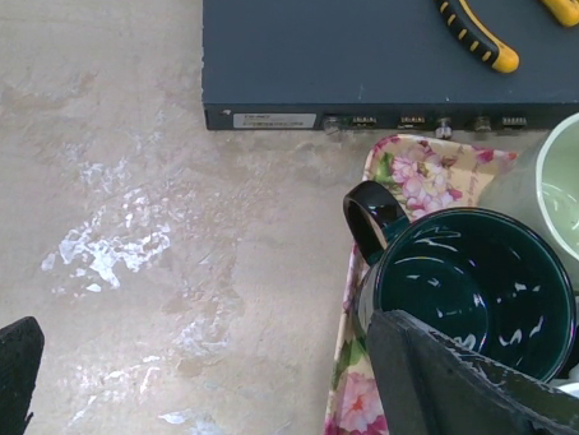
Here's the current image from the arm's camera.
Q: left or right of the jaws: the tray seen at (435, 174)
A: right
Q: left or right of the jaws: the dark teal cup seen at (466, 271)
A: right
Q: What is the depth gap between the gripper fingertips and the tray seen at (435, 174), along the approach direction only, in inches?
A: approximately 7.0 in
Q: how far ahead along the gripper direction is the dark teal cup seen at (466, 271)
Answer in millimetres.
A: approximately 106 mm
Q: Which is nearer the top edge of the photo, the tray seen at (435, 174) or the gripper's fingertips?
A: the tray seen at (435, 174)
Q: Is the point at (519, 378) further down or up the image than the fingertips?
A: down
